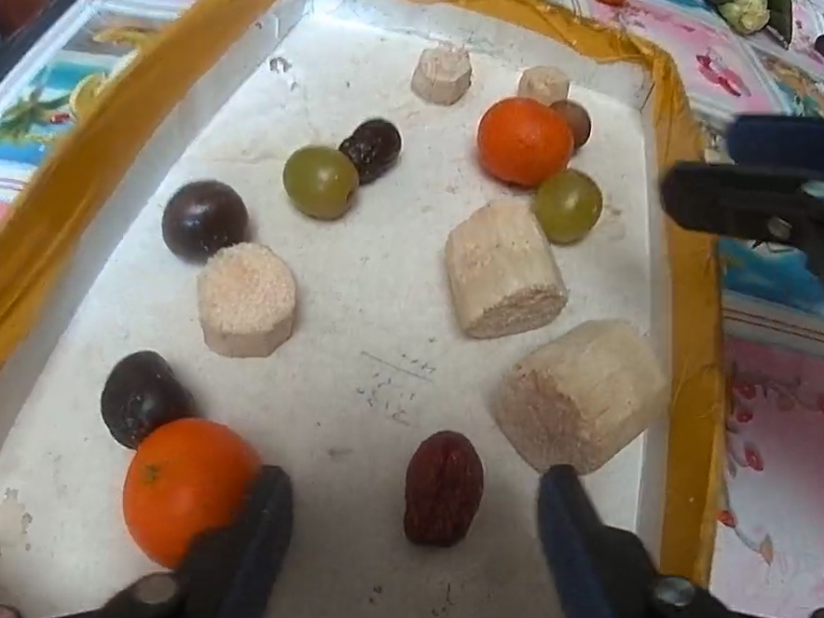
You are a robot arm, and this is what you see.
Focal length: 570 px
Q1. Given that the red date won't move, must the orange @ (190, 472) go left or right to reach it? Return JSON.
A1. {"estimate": "right"}

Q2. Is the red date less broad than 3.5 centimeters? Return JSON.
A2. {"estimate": true}

